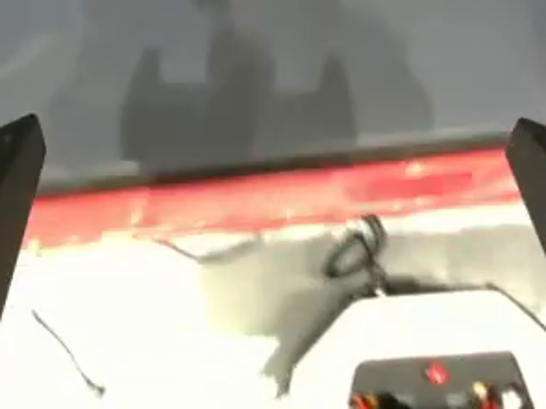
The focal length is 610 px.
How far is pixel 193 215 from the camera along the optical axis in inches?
11.20

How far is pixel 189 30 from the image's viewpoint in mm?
279

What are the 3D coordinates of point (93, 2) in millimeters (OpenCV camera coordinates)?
(-84, -95, 277)

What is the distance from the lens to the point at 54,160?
27.1cm

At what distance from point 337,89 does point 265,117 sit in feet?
0.118

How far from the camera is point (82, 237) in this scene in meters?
0.289

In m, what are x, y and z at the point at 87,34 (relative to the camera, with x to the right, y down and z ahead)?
(-0.087, -0.080, 0.277)

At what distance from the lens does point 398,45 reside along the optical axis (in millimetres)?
284

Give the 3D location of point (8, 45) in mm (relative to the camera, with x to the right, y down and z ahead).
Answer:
(-124, -75, 275)

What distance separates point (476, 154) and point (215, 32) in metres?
0.134

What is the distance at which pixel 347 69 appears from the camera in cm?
28.1

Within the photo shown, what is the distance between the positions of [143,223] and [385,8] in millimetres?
152

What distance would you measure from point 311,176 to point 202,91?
64 millimetres

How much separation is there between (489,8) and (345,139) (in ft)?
0.308

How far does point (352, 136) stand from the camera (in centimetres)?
27.9

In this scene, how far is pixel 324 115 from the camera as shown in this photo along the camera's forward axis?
0.279 m

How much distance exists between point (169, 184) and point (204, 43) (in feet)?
0.222

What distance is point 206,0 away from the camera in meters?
0.280
